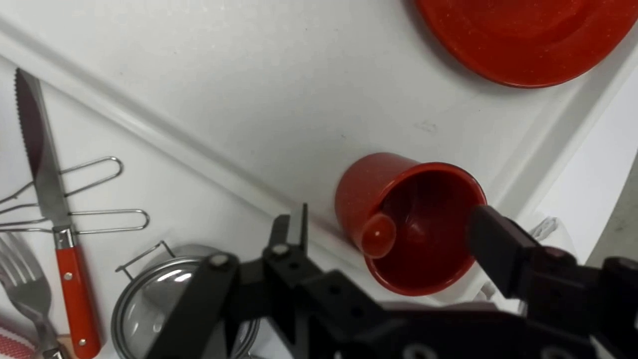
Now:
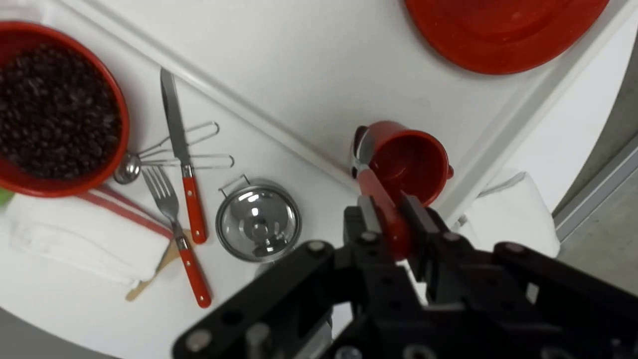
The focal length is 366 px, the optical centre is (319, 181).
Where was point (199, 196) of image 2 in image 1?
[87, 279]
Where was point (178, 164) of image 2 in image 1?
[49, 228]
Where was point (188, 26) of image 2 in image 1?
[66, 0]
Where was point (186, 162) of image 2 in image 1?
[63, 223]
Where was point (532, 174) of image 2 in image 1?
[563, 220]
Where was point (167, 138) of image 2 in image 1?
[29, 186]
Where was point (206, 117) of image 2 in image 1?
[100, 150]
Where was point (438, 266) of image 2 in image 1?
on the gripper
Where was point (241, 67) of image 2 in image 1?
[159, 69]
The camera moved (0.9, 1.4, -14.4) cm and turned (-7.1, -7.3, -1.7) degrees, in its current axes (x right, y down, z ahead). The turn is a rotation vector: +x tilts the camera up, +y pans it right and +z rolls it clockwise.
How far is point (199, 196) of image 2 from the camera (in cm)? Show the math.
Match in image 1: (87, 279)
Lens distortion: small
Corrected for the turn = (87, 279) rotated by (7.1, 7.3, 1.7) degrees = (150, 221)
Shift in x = 150 − 199 = -49 px
Pixels from centre = 150 − 319 = -169 px
Depth = (focal length × move right − pixels from centre × move ahead) ÷ shift = (366 × 0.9 − (-169) × (-14.4)) ÷ (-49) = (329.4 − 2433.6) ÷ (-49) = -2104.2 ÷ (-49) = 42.9 cm
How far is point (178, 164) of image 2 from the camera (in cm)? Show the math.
Match in image 1: (49, 228)
Lens distortion: small
Corrected for the turn = (49, 228) rotated by (7.1, 7.3, 1.7) degrees = (116, 174)
Shift in x = 116 − 178 = -62 px
Pixels from centre = 116 − 319 = -203 px
Depth = (focal length × move right − pixels from centre × move ahead) ÷ shift = (366 × 0.9 − (-203) × (-14.4)) ÷ (-62) = (329.4 − 2923.2) ÷ (-62) = -2593.8 ÷ (-62) = 41.8 cm
